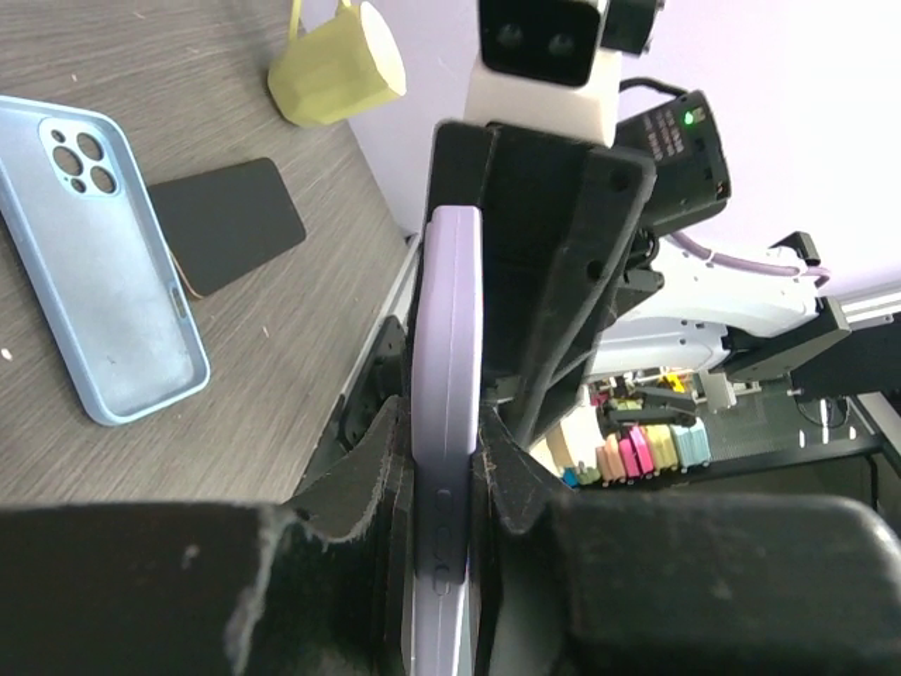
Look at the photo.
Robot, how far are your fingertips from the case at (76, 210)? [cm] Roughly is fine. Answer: 26 cm
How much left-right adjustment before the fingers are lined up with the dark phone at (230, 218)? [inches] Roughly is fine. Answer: 6 in to the left
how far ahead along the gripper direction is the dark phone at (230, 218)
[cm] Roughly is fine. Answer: 25 cm
